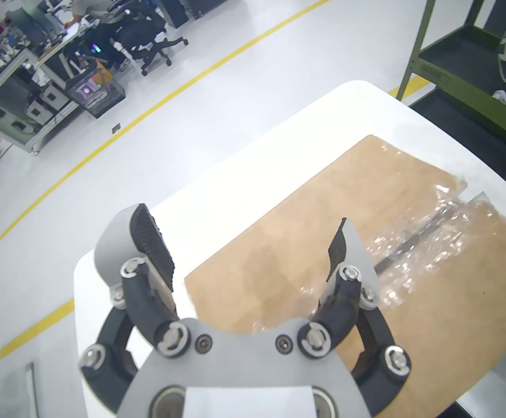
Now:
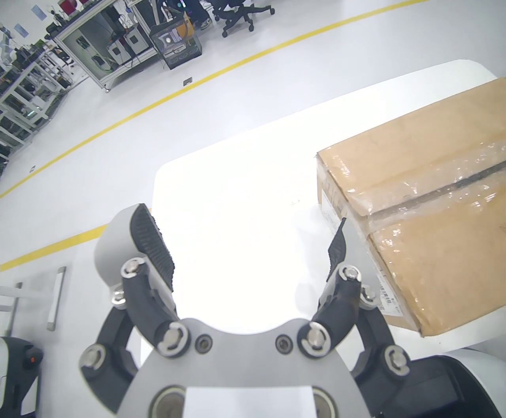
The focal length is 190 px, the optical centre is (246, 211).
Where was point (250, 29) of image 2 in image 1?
[168, 63]
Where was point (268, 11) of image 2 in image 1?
[181, 42]
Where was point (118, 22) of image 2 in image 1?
[32, 82]
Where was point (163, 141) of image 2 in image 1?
[102, 197]
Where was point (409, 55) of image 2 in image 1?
[319, 61]
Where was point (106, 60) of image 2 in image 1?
[28, 123]
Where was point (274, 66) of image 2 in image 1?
[198, 98]
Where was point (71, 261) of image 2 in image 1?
[37, 355]
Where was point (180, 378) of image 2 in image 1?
on the gripper
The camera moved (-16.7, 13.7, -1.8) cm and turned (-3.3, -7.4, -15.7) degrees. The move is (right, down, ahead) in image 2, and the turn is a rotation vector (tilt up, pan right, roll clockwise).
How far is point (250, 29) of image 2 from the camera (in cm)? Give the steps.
Same point in image 1: (168, 63)
Lens distortion: too large to triangulate
Depth ≈ 205.6 cm
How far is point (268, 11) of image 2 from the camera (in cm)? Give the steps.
Same point in image 1: (181, 42)
Lens distortion: too large to triangulate
Depth ≈ 220.0 cm
